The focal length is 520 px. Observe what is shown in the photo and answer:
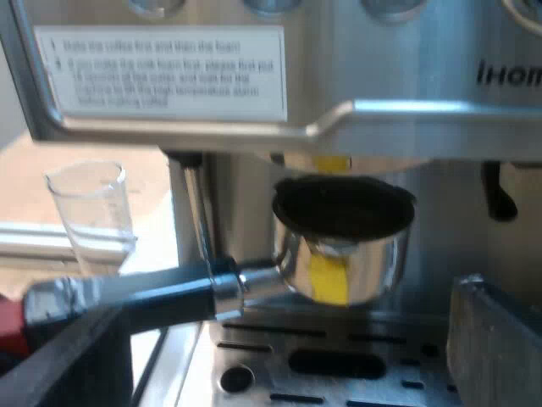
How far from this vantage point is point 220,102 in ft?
0.493

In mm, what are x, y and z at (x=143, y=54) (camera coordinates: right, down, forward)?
(-38, -44, 145)

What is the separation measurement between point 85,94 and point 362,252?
11.5 cm

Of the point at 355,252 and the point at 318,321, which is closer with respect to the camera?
the point at 355,252

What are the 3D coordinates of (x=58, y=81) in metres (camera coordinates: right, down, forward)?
(-0.065, -0.039, 0.153)

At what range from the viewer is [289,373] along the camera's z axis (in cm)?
29.2

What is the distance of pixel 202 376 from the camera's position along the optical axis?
29.4 cm

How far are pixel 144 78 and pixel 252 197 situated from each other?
0.490ft

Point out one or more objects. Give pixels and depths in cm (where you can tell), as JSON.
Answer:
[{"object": "metal holder", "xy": [343, 250], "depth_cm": 20.5}, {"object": "slotted drip tray", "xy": [339, 365], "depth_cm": 29.7}, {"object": "steam wand", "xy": [195, 212], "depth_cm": 30.0}, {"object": "clear measuring glass", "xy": [89, 212]}]

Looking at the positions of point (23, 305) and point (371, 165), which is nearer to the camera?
point (371, 165)

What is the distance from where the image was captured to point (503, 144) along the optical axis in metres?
0.147

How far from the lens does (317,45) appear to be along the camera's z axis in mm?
138

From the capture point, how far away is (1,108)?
0.754 metres

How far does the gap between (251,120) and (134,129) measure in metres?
0.037

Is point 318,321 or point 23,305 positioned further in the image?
point 318,321

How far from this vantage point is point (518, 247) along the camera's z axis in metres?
0.292

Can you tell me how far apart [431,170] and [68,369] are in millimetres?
233

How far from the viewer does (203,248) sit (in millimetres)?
313
